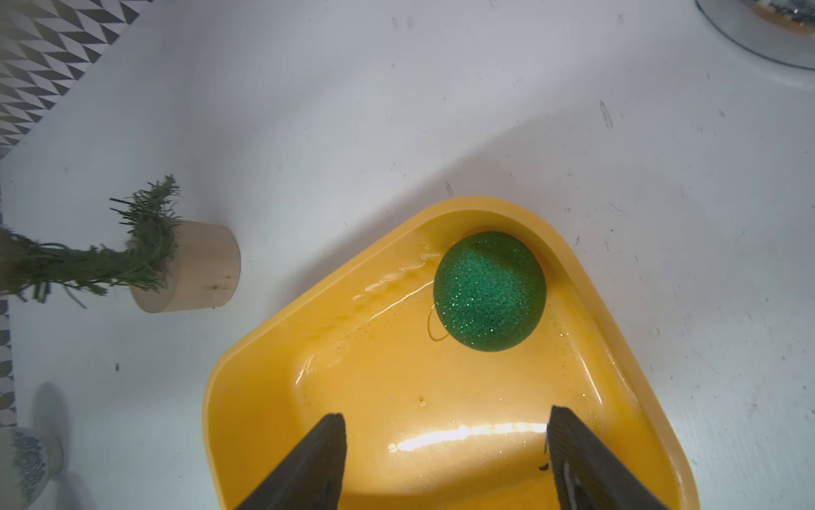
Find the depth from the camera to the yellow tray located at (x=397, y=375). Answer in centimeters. Depth: 20.2 cm.
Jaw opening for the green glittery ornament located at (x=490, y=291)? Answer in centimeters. It measures about 5.4 cm.
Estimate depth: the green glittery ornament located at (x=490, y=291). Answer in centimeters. The green glittery ornament located at (x=490, y=291) sits about 13.4 cm away.
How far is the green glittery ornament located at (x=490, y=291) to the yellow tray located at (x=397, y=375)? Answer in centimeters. Somewhere around 10.4 cm.
